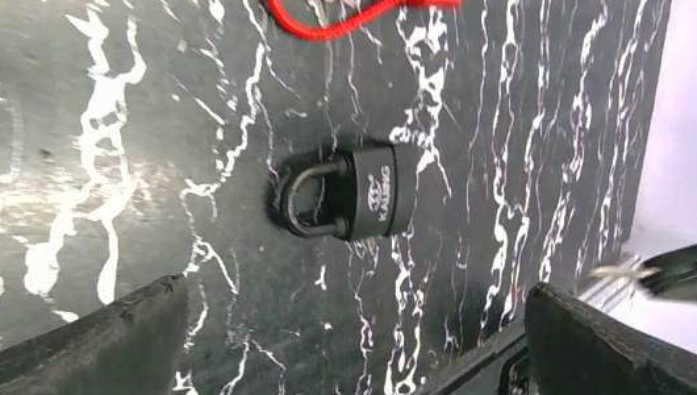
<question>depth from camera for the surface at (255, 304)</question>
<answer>Maybe 30.9 cm.</answer>
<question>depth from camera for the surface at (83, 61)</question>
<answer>Maybe 22.0 cm.</answer>
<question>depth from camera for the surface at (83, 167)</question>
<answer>Maybe 22.9 cm.</answer>
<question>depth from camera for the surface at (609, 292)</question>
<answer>Maybe 77.6 cm.</answer>
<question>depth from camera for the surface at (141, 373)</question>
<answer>Maybe 11.8 cm.</answer>
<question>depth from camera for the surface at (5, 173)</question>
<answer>Maybe 20.9 cm.</answer>
